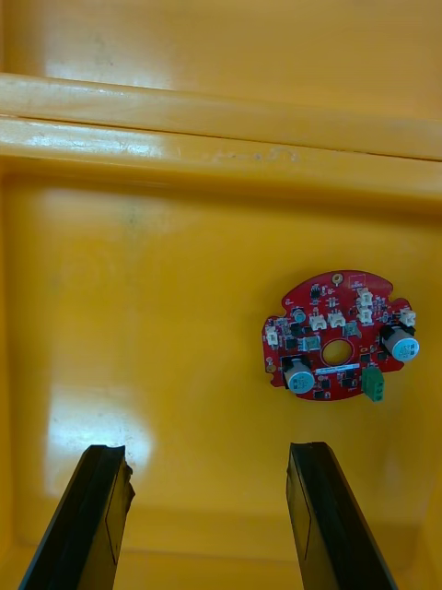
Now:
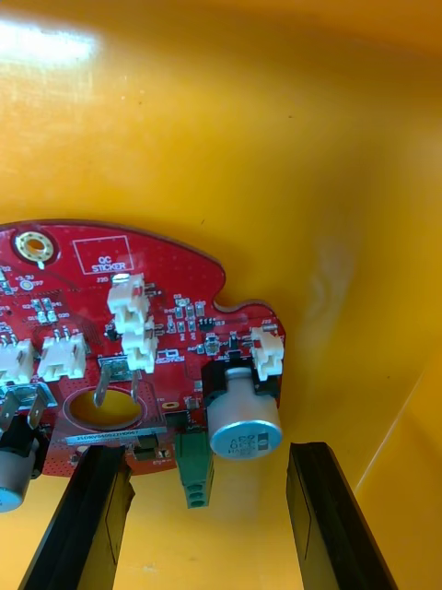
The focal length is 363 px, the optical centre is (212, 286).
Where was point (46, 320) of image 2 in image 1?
[331, 306]
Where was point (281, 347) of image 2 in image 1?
[413, 313]
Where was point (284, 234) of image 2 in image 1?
[406, 275]
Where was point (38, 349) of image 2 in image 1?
[325, 318]
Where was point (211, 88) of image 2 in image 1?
[382, 230]
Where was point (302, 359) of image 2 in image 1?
[416, 330]
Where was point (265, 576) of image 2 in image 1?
[402, 492]
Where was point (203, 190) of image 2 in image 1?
[378, 261]
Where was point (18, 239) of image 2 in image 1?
[334, 276]
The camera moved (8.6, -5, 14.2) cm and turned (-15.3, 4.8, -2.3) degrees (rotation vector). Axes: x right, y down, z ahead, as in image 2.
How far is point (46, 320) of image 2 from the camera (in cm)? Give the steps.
In image 1: (331, 306)
Lens distortion: small
Corrected for the turn = (331, 306) rotated by (15.3, -4.8, 2.3) degrees = (301, 213)
Disparity in x = 301 - 46 = 255 px
Pixels from centre = 301 - 212 = 89 px
Depth = (focal length · move right - pixels from centre · move ahead) / disparity = (363 · 8.6 - 89 · 14.2) / 255 = (3121.8 - 1263.8) / 255 = 1858 / 255 = 7.3 cm
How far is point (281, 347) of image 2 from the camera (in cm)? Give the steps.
In image 1: (413, 313)
Lens distortion: small
Corrected for the turn = (413, 313) rotated by (15.3, -4.8, 2.3) degrees = (378, 223)
Disparity in y = 223 - 347 = -124 px
Pixels from centre = 223 - 286 = -63 px
Depth = (focal length · move down - pixels from centre · move ahead) / disparity = (363 · (-5) - (-63) · 14.2) / (-124) = (-1815 - (-894.6)) / (-124) = -920.4 / (-124) = 7.4 cm
